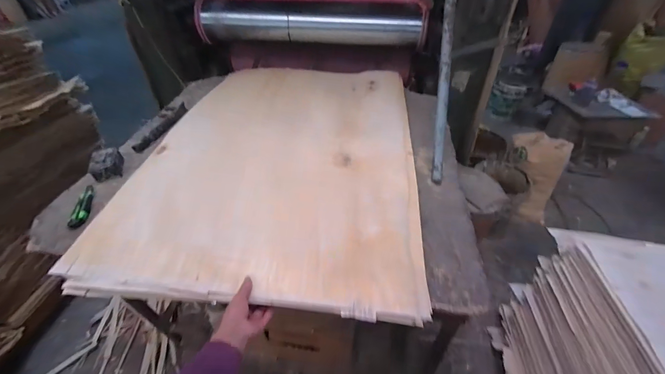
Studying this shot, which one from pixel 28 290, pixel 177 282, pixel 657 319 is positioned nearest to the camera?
pixel 177 282

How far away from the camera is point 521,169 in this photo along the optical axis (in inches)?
64.96

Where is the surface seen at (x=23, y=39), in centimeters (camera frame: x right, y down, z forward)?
(-117.0, -55.7, 106.9)

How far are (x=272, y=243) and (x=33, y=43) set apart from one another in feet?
4.45

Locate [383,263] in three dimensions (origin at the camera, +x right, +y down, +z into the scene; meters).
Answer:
(0.117, 0.173, 0.642)

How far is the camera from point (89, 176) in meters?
0.91

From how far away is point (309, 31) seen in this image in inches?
55.99

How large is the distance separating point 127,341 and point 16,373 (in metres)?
0.38

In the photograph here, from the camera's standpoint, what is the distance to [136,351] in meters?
1.25

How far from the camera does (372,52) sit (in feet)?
5.36

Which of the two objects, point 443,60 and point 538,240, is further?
point 538,240

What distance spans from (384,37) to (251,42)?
28.07 inches

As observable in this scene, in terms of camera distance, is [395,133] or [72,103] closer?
[395,133]

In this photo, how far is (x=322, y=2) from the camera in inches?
67.45

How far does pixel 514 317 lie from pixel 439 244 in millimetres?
725

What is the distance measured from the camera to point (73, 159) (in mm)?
1336

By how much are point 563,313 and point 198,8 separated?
76.65 inches

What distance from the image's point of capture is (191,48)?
5.004ft

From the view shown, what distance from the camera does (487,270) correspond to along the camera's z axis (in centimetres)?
146.4

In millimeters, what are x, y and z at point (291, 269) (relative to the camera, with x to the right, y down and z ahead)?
(-92, 186, 636)

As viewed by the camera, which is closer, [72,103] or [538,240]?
[72,103]

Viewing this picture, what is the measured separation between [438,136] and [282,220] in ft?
1.79

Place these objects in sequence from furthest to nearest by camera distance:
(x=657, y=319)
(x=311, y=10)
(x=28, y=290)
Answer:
(x=311, y=10), (x=28, y=290), (x=657, y=319)
